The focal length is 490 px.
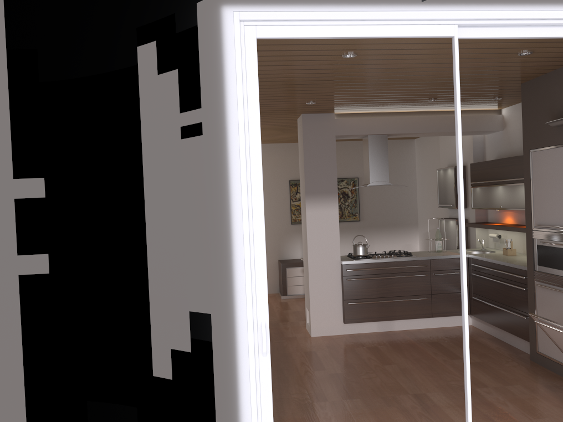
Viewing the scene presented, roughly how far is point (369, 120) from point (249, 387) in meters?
4.26

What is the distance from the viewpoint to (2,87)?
2.28m

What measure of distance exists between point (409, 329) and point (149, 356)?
440 cm

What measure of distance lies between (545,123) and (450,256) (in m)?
2.13

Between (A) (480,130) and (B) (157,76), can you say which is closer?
(B) (157,76)

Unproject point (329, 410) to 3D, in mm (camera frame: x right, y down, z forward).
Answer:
(381, 1573, 3870)

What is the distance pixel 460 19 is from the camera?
2.53 metres

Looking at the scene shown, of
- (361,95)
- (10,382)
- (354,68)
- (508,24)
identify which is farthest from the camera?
(361,95)

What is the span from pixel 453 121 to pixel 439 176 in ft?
4.73

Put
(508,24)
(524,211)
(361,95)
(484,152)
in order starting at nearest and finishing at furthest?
(508,24) → (361,95) → (524,211) → (484,152)

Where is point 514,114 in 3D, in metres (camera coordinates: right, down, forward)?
(2.81, -1.17, 5.92)

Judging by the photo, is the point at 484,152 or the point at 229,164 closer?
the point at 229,164

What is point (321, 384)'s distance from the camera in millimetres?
4418

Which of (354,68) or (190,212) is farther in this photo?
(354,68)

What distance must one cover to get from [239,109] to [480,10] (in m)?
1.35

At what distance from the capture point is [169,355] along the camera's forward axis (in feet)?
7.82

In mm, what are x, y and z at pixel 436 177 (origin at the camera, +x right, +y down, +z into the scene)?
(2594, -562, 8231)

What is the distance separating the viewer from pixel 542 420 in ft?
11.7

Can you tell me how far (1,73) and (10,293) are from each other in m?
1.02

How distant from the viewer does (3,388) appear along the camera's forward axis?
7.57 ft

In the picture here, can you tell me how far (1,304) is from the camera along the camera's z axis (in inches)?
90.5

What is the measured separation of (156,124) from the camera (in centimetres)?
236

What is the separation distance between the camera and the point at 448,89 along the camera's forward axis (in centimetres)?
490
